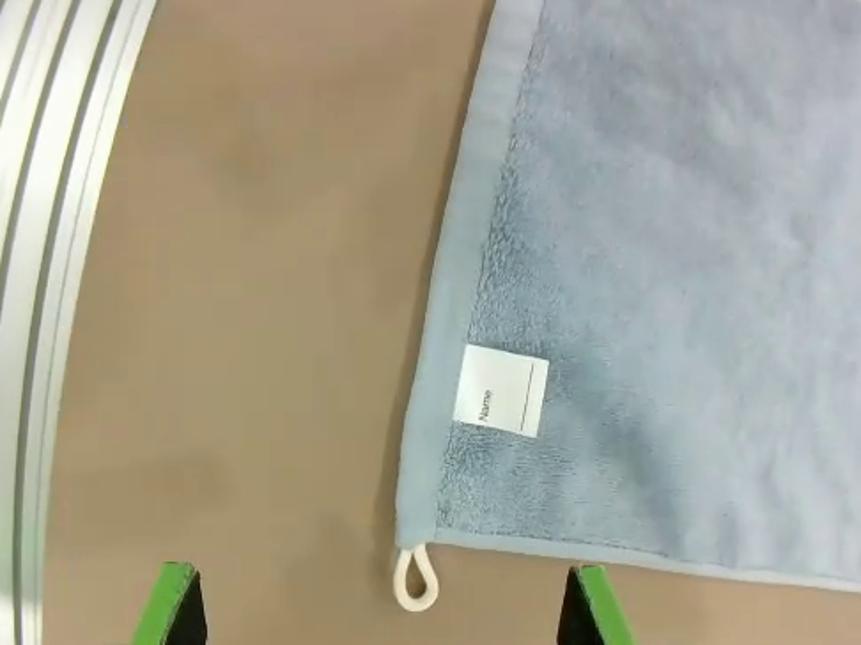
Give your best guess for how wide the white label at 502,392 is. Report lengths in cm. Number only.
Answer: 3.5
